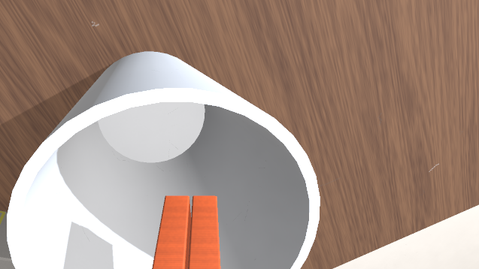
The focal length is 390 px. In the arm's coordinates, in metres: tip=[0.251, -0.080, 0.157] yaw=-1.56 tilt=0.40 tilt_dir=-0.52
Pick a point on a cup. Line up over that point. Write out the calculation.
Cup: pixel (126, 179)
Going straight down, the gripper lands at: (165, 109)
Error right in the image ≈ -0.020 m
Error up in the image ≈ -0.026 m
Image right, in the arm's axes = (cos(yaw), sin(yaw)) = (cos(-1.56), sin(-1.56)) = (0.011, -1.000)
Image up, in the arm's axes = (-sin(yaw), cos(yaw)) = (1.000, 0.011)
Move = error right × image right + error up × image up = -0.020 × (0.011, -1.000) + (-0.026) × (1.000, 0.011) = (-0.026, 0.020) m
Target = tip + move = (0.251, -0.080) + (-0.026, 0.020) = (0.225, -0.060) m
Distance to move = √((-0.026)² + 0.020²) = 0.033 m
Already lined up (within 0.02 m)? 0.033 ≥ 0.02, so no
